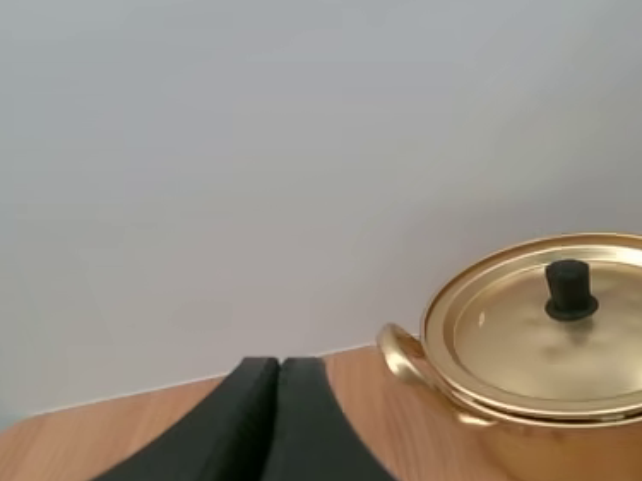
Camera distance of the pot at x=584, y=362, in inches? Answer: The camera is 12.7 in from the pot at x=584, y=362.
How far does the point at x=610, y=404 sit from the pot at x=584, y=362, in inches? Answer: Somewhere around 1.3 in.
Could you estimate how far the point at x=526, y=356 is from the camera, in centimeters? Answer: Depth: 33.9 cm.
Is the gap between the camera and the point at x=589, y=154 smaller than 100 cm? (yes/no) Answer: yes
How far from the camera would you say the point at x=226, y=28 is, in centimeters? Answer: Roughly 41.8 cm from the viewpoint.
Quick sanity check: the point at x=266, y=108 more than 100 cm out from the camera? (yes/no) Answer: no
